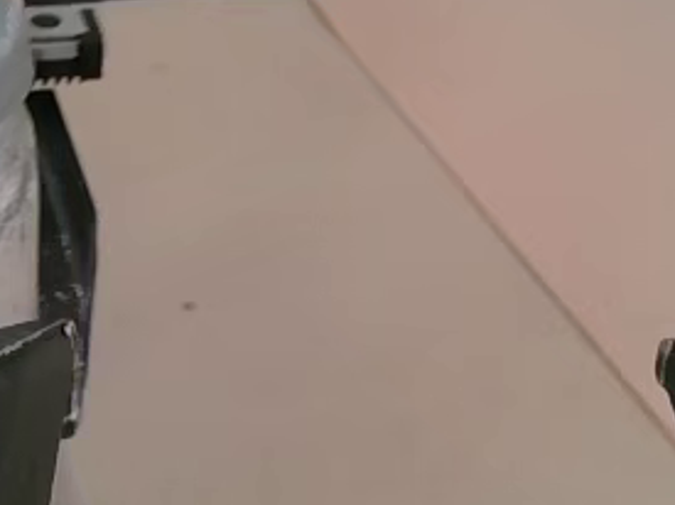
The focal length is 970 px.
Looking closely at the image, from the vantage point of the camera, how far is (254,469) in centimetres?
32.2

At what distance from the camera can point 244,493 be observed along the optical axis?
12.29 inches

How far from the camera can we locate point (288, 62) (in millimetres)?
594

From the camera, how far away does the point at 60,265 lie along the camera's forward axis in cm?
16.1

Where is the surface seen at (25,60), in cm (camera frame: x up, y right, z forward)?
(2.5, -4.1, 12.5)

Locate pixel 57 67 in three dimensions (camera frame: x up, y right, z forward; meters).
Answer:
(0.034, -0.052, 0.177)

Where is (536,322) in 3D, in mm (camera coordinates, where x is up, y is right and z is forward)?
(-29, 82, 406)

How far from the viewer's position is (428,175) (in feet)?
1.63

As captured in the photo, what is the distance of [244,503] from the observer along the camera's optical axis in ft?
1.01

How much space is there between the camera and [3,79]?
11.9 centimetres

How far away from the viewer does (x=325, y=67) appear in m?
0.59

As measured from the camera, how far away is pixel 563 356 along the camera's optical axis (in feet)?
1.28
